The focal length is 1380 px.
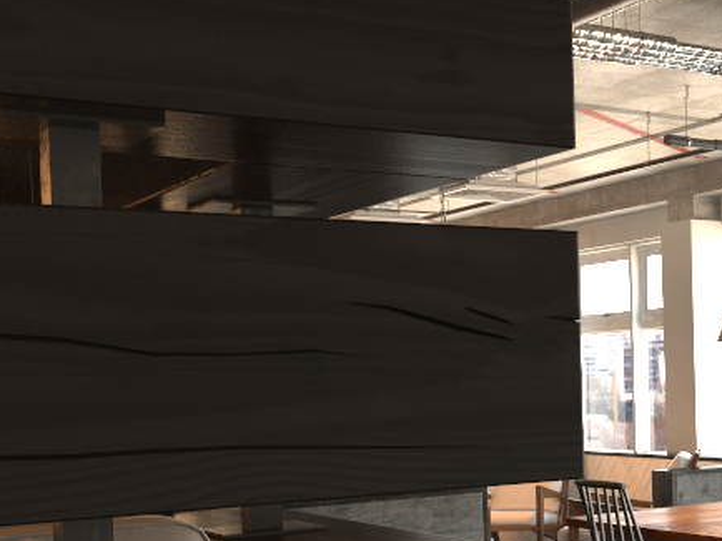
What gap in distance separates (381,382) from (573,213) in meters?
11.6

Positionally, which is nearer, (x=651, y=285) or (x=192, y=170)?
(x=192, y=170)

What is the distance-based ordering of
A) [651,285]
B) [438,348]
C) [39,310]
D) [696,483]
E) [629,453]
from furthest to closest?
[651,285] > [629,453] > [696,483] > [438,348] > [39,310]

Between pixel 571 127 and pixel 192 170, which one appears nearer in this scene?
pixel 571 127

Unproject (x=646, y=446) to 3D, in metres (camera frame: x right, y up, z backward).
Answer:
(2.44, -1.57, -12.60)

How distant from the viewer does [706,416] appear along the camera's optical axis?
36.1 feet

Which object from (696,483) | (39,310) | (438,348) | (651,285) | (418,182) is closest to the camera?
(39,310)

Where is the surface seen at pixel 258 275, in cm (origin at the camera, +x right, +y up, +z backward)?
(-9, -1, -153)

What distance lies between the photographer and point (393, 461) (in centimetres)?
156

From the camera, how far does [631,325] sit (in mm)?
12704

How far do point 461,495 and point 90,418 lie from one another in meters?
6.54

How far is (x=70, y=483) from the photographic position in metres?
1.45

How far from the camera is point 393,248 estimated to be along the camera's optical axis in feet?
5.17

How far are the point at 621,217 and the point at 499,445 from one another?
447 inches

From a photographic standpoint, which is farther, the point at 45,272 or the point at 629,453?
the point at 629,453

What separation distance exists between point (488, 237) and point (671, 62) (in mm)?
5216

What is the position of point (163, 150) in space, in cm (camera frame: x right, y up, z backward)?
(-20, 13, -176)

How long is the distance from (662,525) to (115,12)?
4.59 meters

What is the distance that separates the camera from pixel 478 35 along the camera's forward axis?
5.35 ft

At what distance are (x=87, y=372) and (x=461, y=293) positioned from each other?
0.37 meters

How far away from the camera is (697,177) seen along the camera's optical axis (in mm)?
11104

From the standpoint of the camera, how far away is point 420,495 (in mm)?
7794

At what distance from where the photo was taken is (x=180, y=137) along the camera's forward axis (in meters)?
1.67
